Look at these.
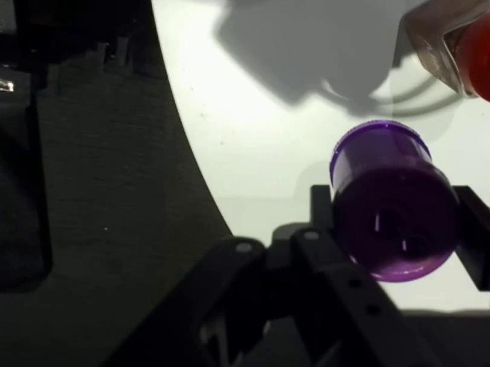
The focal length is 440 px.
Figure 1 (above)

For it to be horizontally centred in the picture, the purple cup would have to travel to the left.
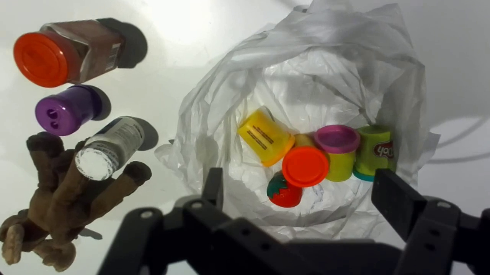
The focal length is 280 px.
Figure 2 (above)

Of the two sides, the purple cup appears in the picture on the left.
